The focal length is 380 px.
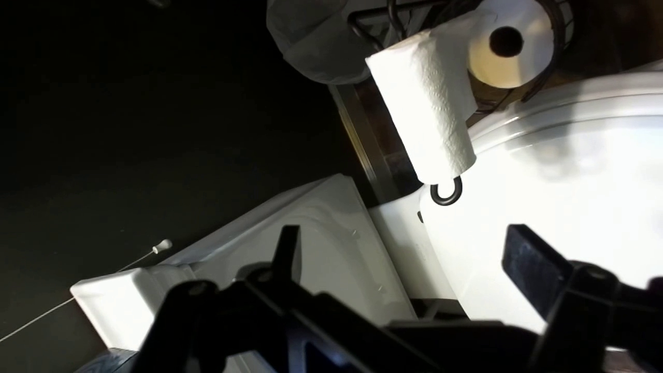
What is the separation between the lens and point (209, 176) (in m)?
0.686

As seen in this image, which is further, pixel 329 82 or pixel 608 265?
pixel 329 82

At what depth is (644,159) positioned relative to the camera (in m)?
0.415

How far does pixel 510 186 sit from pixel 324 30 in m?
0.539

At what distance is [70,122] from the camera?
0.550 m

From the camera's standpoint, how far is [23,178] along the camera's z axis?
50.1 cm

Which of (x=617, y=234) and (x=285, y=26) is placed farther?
(x=285, y=26)

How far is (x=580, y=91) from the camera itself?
0.468m

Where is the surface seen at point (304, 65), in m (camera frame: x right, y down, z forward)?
(-0.059, -0.263, 0.809)

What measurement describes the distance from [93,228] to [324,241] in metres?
0.338

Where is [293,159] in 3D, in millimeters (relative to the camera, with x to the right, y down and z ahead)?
(-87, -65, 839)

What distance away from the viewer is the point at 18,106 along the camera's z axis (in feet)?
1.674

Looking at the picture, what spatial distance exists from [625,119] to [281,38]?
62.1 cm

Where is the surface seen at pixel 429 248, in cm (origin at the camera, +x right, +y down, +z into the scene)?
(17.1, 10.5, 67.0)

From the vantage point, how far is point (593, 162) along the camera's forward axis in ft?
1.454

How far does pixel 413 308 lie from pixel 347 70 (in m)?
0.509

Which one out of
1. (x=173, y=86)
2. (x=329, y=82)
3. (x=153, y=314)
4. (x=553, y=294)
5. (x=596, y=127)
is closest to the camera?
(x=553, y=294)

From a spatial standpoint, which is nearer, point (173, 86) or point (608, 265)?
point (608, 265)

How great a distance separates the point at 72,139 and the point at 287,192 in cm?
34.2

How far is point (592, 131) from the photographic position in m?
0.434

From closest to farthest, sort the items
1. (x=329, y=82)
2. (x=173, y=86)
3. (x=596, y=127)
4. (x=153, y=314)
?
(x=153, y=314) → (x=596, y=127) → (x=173, y=86) → (x=329, y=82)

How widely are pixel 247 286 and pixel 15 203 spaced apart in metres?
0.539

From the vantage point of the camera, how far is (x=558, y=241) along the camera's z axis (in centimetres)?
50.2
